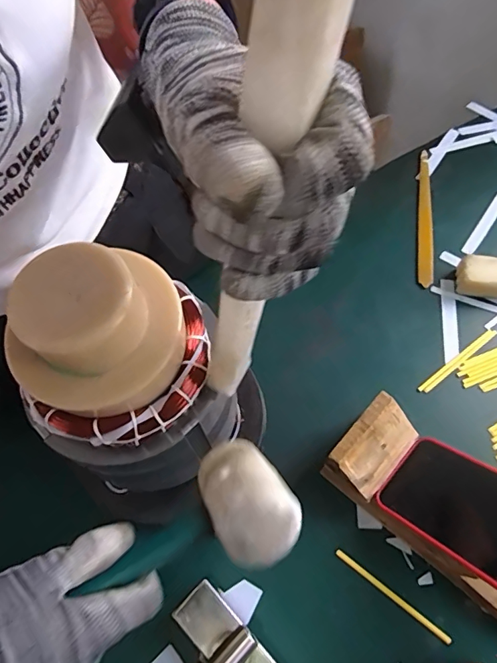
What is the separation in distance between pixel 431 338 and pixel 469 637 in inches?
10.82

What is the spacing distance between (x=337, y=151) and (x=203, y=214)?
0.175 feet

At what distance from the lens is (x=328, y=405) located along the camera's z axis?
1.563ft

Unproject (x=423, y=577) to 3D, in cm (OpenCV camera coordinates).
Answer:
(15.4, 21.6, 39.7)

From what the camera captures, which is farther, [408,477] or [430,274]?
[430,274]

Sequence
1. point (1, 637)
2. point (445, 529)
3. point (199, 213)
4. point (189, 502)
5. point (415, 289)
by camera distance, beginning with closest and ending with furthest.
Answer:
point (199, 213) → point (1, 637) → point (445, 529) → point (189, 502) → point (415, 289)

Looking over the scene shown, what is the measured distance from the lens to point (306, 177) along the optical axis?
14.0 cm

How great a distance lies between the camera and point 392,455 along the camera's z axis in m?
0.41

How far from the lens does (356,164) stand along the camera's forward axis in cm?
14.0

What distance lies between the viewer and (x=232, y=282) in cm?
18.4

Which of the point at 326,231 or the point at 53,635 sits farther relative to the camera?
the point at 53,635

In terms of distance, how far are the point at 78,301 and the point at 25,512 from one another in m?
0.37

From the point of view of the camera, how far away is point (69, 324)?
252 mm

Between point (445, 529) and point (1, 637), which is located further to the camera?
point (445, 529)

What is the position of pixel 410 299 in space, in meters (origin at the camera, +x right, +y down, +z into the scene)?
(0.187, -0.037, 0.521)

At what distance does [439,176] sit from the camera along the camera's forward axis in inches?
23.69

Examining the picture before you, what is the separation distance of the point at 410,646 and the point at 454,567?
0.247ft

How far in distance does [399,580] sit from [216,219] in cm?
37.8

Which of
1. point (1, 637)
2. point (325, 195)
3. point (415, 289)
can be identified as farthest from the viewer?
point (415, 289)

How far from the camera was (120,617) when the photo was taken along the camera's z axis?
9.39 inches

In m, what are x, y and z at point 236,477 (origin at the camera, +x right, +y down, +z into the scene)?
(-0.007, 0.087, 0.270)

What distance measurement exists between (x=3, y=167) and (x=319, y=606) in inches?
15.98

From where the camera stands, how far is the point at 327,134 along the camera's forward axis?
0.456ft
